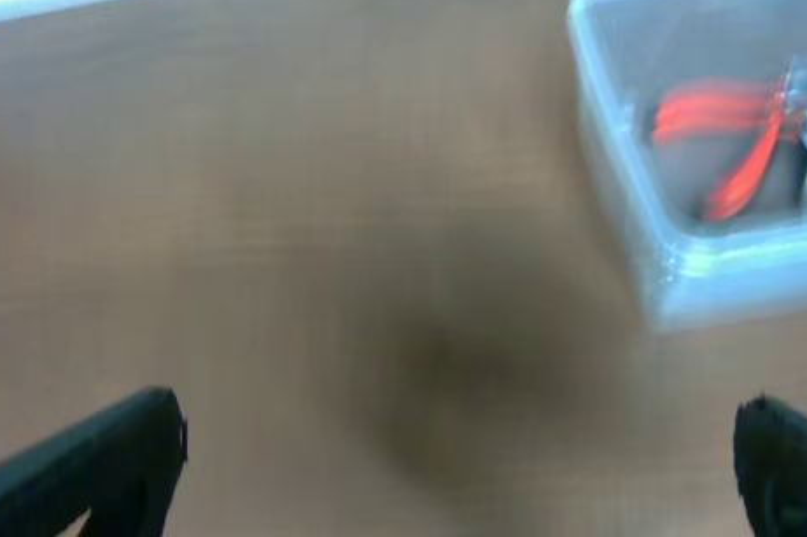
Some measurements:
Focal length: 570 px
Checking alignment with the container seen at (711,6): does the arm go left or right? The answer is right.
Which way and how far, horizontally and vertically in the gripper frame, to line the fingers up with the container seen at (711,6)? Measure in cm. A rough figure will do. You'd move 15 centimeters right and 4 centimeters up.
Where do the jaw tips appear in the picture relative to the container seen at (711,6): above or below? The jaw tips appear below the container seen at (711,6) in the picture.
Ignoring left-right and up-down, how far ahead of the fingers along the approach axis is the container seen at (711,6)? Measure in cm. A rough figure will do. About 29 centimeters, forward only.
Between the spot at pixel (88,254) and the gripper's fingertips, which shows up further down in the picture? In the picture, the gripper's fingertips appear further down.
